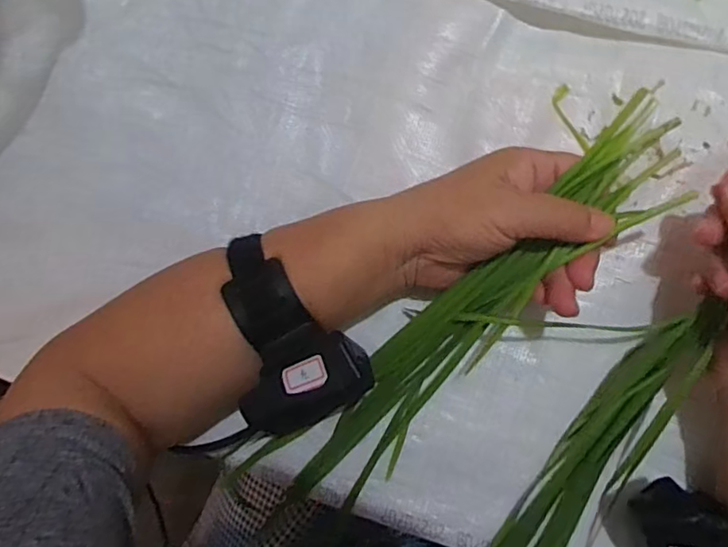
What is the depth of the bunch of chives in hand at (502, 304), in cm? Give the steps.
Endpoints: (302, 494), (679, 119)
Physical size ≈ 30.2 cm
Size in the image = sqrt((679 - 302)^2 + (494 - 119)^2) = 532 px
Focal length ≈ 590 px
Depth = focal length * physical size / size in the image = 590 * 30.2 / 532 = 33.5 cm
